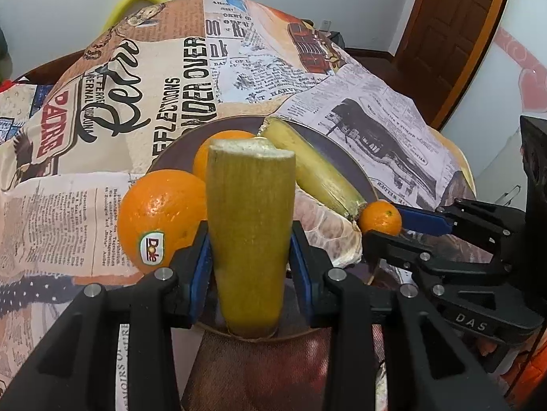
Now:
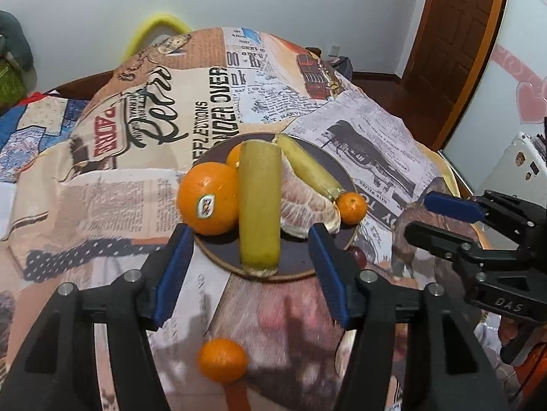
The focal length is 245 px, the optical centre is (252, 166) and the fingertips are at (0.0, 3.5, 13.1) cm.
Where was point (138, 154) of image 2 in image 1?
[85, 151]
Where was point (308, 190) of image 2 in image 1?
[318, 206]
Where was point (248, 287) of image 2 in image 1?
[231, 349]
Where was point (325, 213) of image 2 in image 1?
[343, 238]
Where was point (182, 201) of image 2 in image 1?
[123, 234]
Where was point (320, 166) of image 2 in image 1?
[329, 165]
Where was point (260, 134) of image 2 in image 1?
[244, 117]
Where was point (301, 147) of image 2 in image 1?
[301, 136]
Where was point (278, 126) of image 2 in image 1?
[268, 106]
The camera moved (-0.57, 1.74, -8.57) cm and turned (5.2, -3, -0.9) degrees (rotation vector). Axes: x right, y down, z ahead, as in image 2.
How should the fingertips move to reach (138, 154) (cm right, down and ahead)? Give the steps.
Same point in image 1: (85, 151)
Lens distortion: too large to triangulate
Depth by eye ≈ 29.4 cm
Right of the camera ≈ -14.9 cm
Down from the camera ≈ -1.6 cm
From the fingertips = (right, down, depth) - fingertips = (-14.9, -1.6, 29.4) - (0.0, 3.5, 13.1) = (-14.9, -5.1, 16.3) cm
Is that point where the fingertips would close? no
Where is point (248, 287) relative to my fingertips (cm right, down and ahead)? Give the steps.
Same point in image 1: (231, 349)
Lens distortion: too large to triangulate
Depth by eye ≈ 19.6 cm
Right of the camera ≈ -0.3 cm
Down from the camera ≈ 10.6 cm
From the fingertips = (right, down, depth) - fingertips = (-0.3, 10.6, 19.6) - (0.0, 3.5, 13.1) = (-0.3, 7.1, 6.5) cm
Is that point where the fingertips would close? no
